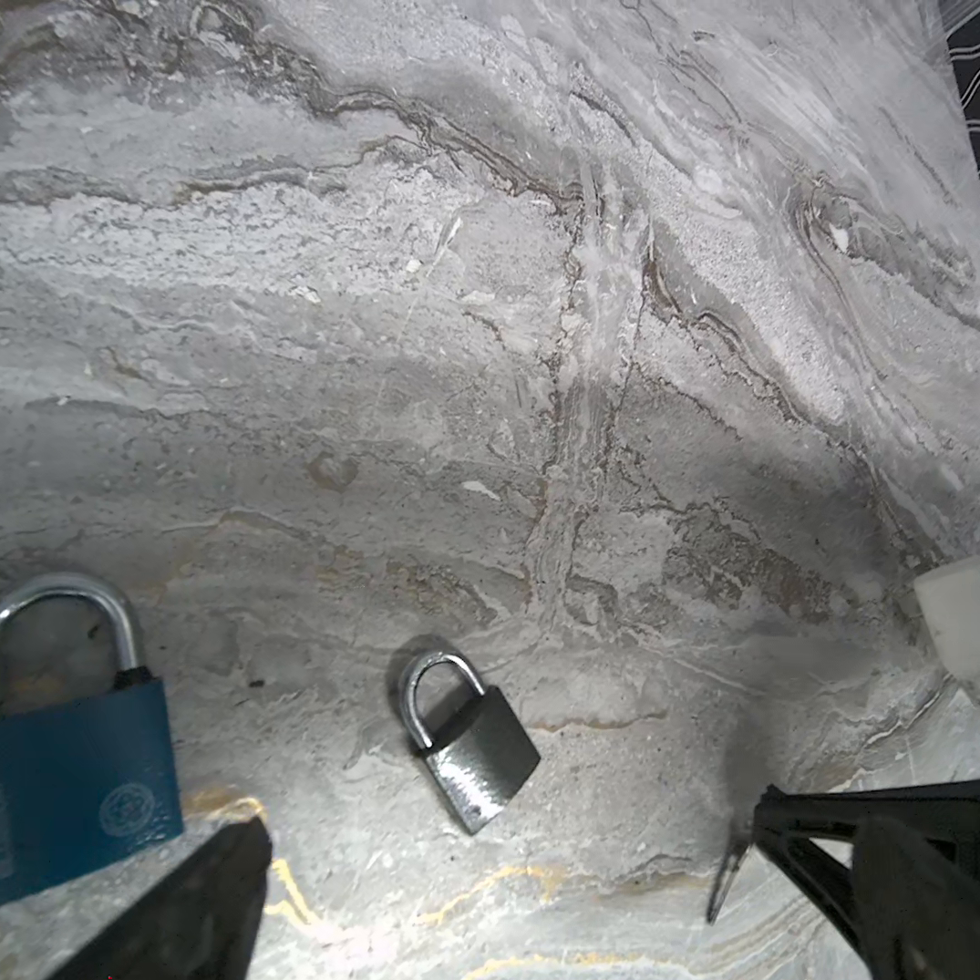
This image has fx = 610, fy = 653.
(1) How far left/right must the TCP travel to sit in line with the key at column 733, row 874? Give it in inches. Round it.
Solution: It's 3 inches to the right.
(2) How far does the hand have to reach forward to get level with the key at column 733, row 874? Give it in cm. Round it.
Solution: 10 centimeters from the fingertips.
